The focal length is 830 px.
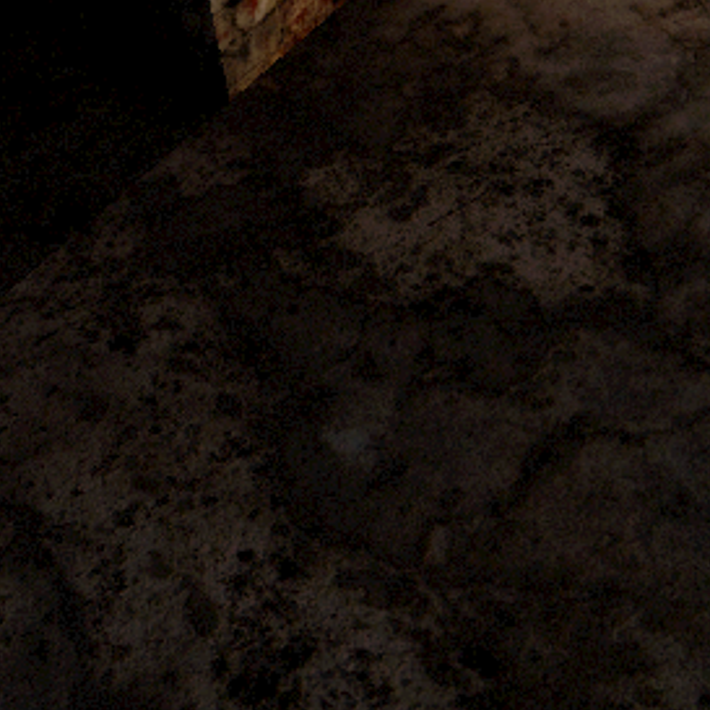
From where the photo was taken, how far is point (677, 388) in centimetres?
158

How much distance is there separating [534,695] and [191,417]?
2.64ft

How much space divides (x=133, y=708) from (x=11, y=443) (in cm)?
66

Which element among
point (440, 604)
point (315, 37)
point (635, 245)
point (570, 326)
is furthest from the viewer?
point (315, 37)

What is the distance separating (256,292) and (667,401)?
819mm

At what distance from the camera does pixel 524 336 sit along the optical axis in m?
1.69

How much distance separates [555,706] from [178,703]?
0.56 meters

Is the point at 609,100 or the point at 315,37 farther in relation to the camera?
the point at 315,37

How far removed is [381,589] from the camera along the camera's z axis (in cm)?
135

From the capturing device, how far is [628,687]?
4.03 feet

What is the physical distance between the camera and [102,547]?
1437 mm

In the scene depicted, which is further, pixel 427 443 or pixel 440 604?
pixel 427 443

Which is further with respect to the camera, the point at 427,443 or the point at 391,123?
the point at 391,123

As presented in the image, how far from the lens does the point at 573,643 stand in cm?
128

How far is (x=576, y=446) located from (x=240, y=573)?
61 centimetres

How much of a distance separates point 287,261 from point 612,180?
68 cm

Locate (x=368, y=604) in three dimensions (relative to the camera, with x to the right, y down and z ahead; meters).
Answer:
(0.02, 0.41, 1.33)

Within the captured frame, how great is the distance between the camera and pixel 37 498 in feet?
5.00

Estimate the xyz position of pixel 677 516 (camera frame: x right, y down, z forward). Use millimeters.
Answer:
(491, 268, 1414)

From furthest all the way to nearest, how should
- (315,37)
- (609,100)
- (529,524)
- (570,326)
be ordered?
(315,37)
(609,100)
(570,326)
(529,524)

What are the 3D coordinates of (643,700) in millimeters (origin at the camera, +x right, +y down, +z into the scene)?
(401, 496, 1214)

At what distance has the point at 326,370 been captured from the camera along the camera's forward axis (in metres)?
1.68

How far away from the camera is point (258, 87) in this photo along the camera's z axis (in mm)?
2364
